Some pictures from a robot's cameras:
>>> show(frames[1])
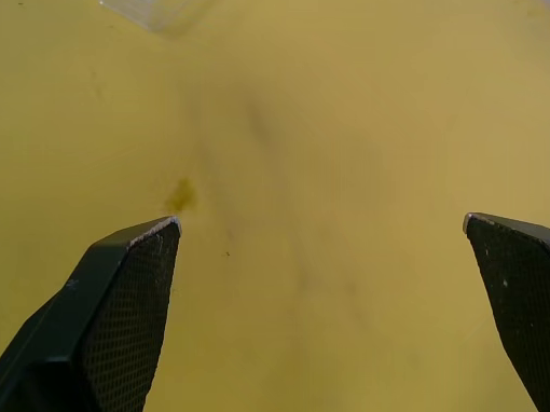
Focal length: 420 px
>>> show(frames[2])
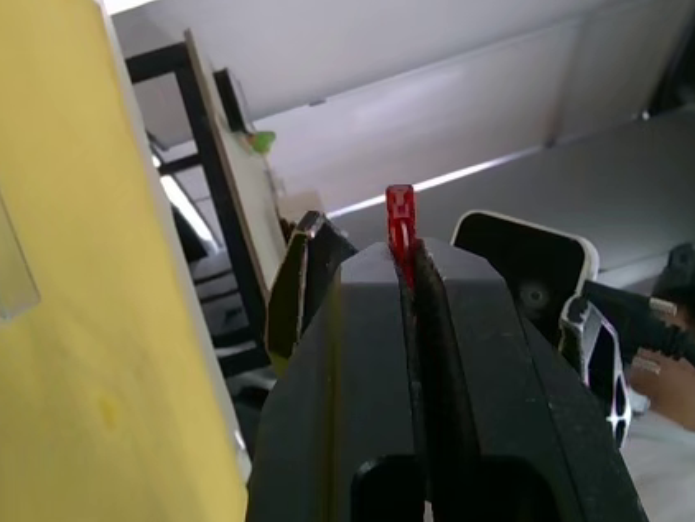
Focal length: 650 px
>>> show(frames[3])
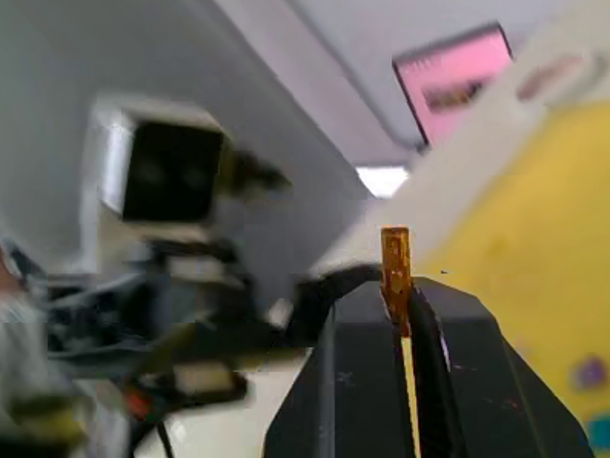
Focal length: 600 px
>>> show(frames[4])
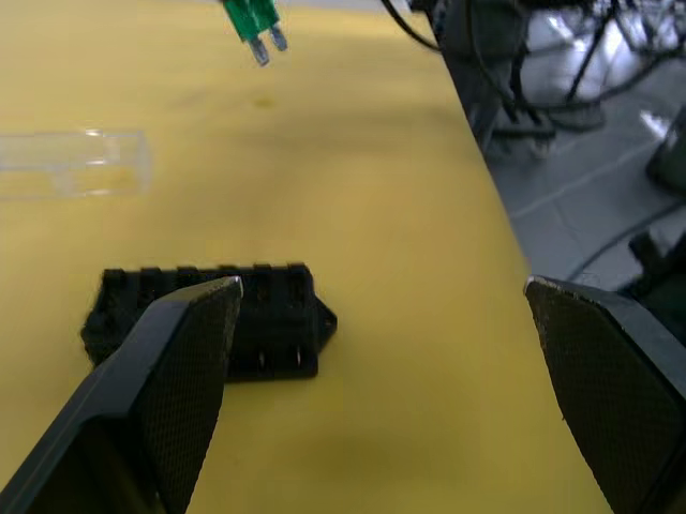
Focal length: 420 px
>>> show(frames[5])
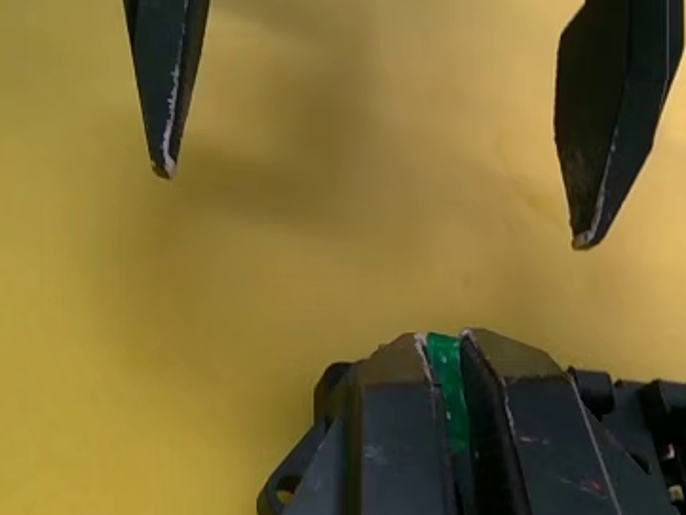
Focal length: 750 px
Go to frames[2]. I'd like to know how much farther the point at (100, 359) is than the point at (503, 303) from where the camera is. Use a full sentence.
The additional distance from the camera to the point at (100, 359), beyond the point at (503, 303), is 31.2 centimetres.
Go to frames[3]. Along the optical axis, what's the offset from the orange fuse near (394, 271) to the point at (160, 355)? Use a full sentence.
How much farther the point at (160, 355) is than the orange fuse near (394, 271) from the camera: 9.2 centimetres.
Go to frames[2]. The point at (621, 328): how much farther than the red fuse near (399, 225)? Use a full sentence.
The point at (621, 328) sits deeper in the scene than the red fuse near (399, 225), by 8.7 centimetres.
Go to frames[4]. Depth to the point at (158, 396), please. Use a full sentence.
The image puts the point at (158, 396) at a depth of 6.2 centimetres.
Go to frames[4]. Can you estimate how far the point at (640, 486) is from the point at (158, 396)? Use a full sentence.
In the real scene, the point at (158, 396) and the point at (640, 486) are separated by 7.5 centimetres, point to point.
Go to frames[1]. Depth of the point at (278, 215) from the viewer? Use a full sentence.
Relative to the camera, the point at (278, 215) sits at a depth of 19.6 centimetres.
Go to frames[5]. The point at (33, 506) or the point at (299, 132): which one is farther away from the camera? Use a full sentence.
Of the two, the point at (33, 506) and the point at (299, 132), the farther is the point at (299, 132).
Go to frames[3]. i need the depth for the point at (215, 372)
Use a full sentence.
The estimated depth of the point at (215, 372) from the camera is 20.3 centimetres.
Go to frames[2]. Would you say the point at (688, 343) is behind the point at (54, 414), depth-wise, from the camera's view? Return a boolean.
False
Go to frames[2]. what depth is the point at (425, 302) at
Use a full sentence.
The distance from the camera to the point at (425, 302) is 8.3 centimetres.
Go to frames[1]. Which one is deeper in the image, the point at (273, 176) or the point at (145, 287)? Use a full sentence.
Of the point at (145, 287) and the point at (273, 176), the camera is farther from the point at (273, 176).
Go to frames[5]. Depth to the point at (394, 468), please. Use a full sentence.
The distance between the camera and the point at (394, 468) comes out to 6.5 centimetres.
